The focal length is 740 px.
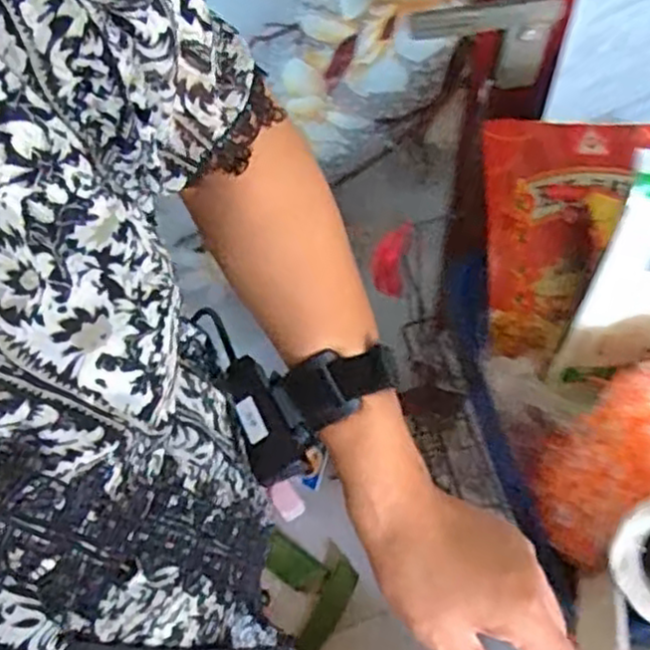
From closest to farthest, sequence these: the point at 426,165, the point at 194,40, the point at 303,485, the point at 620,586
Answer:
1. the point at 194,40
2. the point at 620,586
3. the point at 426,165
4. the point at 303,485

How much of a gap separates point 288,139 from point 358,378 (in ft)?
0.423

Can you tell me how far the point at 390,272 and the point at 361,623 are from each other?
81.5 centimetres

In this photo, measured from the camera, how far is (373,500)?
1.246 feet

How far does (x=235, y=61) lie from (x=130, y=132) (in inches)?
3.50

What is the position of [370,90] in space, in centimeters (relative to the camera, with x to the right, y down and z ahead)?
(4.4, -22.5, 70.1)

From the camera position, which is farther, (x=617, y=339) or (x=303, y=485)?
(x=303, y=485)

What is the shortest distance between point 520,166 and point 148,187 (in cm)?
43.7

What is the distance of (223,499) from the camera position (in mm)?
388

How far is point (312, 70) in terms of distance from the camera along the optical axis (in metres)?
0.673

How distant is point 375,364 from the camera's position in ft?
1.281

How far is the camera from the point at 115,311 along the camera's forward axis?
0.251m

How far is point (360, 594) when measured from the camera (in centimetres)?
130.7

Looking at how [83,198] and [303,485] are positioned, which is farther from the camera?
[303,485]

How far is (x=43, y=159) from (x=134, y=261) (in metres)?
0.051

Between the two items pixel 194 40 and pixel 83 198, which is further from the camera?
pixel 194 40

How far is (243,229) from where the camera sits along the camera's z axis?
380 millimetres

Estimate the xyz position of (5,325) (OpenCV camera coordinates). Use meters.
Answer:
(-0.095, 0.000, 0.220)

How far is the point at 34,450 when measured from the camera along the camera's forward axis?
240 millimetres

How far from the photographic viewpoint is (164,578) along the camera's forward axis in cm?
34.7

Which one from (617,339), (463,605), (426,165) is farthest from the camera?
(426,165)

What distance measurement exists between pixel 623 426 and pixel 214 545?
1.004 feet

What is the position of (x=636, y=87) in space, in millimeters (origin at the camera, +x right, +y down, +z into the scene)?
(569, -435, 1342)
